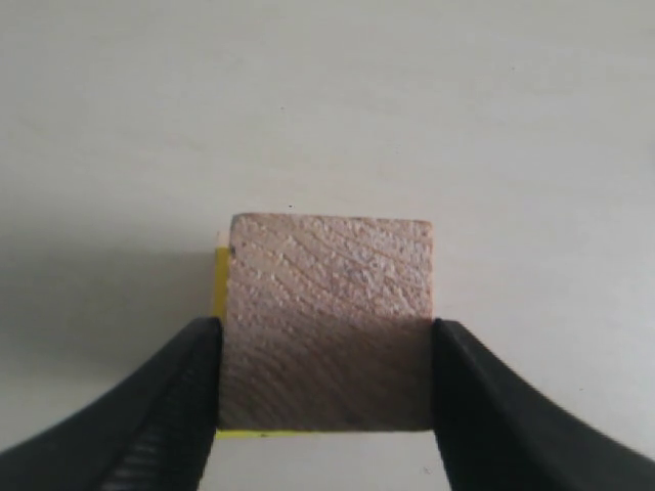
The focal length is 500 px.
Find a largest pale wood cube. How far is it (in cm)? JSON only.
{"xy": [325, 347], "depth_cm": 10.0}
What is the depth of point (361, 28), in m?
0.346
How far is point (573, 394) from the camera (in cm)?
32.5
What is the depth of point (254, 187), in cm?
31.3
